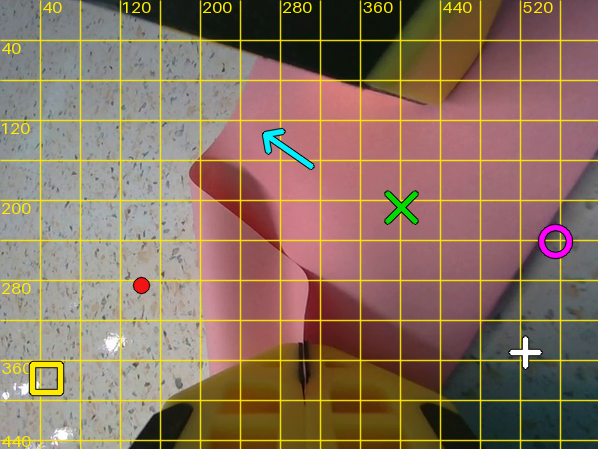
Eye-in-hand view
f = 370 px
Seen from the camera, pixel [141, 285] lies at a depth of 13.5 cm.
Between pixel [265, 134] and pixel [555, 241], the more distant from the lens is pixel [265, 134].
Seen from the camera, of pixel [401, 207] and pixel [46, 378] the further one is pixel [46, 378].
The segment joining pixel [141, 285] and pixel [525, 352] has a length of 12.2 cm.
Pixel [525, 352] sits 7.3 cm from the camera.
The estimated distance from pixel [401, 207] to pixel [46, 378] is 17.1 cm.
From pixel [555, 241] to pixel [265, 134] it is 8.1 cm.
